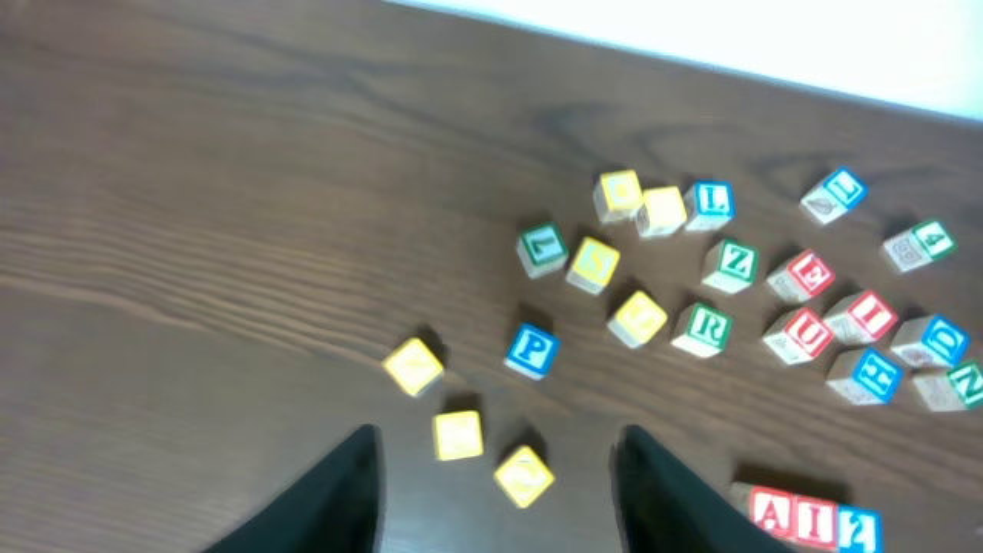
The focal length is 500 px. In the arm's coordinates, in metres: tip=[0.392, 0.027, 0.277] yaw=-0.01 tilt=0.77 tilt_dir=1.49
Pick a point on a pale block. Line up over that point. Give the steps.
Pale block: pixel (661, 217)
Spot straight below the gripper: (467, 440)
Offset right in the image ≈ 0.151 m
Offset up in the image ≈ 0.172 m
Image right, in the arm's axes = (cos(yaw), sin(yaw)) = (cos(-0.01), sin(-0.01)) = (1.000, -0.010)
Image up, in the arm's axes = (-sin(yaw), cos(yaw)) = (0.010, 1.000)
Move = offset right * image right + offset up * image up = 0.151 * (1.000, -0.010) + 0.172 * (0.010, 1.000) = (0.153, 0.170) m
New position = tip + move = (0.392, 0.027) + (0.153, 0.170) = (0.545, 0.197) m
Length of the move = sqrt(0.153^2 + 0.170^2) = 0.229 m
Lined up before moving (within 0.02 m)? 0.229 >= 0.02, so no
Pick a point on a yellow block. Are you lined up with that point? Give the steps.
Yellow block: pixel (410, 363)
Spot straight below the gripper: (467, 440)
Offset right in the image ≈ -0.042 m
Offset up in the image ≈ 0.053 m
Image right, in the arm's axes = (cos(yaw), sin(yaw)) = (cos(-0.01), sin(-0.01)) = (1.000, -0.010)
Image up, in the arm's axes = (-sin(yaw), cos(yaw)) = (0.010, 1.000)
Move = offset right * image right + offset up * image up = -0.042 * (1.000, -0.010) + 0.053 * (0.010, 1.000) = (-0.041, 0.053) m
New position = tip + move = (0.392, 0.027) + (-0.041, 0.053) = (0.351, 0.080) m
Length of the move = sqrt((-0.041)^2 + 0.053^2) = 0.067 m
Lined up (within 0.02 m)? 0.067 >= 0.02, so no
